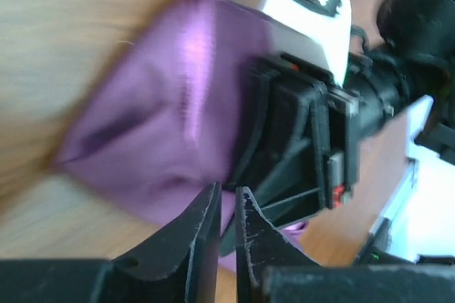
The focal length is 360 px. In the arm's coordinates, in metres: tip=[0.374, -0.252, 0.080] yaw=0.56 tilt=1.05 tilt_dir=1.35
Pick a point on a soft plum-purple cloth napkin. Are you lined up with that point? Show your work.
Soft plum-purple cloth napkin: at (153, 136)
Spot straight below the gripper: (131, 165)
Error right in the picture ~ 0.016 m
Error up in the picture ~ 0.014 m
Picture right, in the arm's axes = (cos(yaw), sin(yaw)) = (cos(0.56), sin(0.56)) = (0.847, 0.531)
Picture up, in the arm's axes = (-sin(yaw), cos(yaw)) = (-0.531, 0.847)
Move = error right * picture right + error up * picture up = 0.016 * (0.847, 0.531) + 0.014 * (-0.531, 0.847) = (0.006, 0.020) m
Goal = tip + move = (0.374, -0.252) + (0.006, 0.020) = (0.380, -0.232) m
Length of the move = sqrt(0.006**2 + 0.020**2) = 0.021 m
Lined up (within 0.02 m)? 0.021 >= 0.02, so no
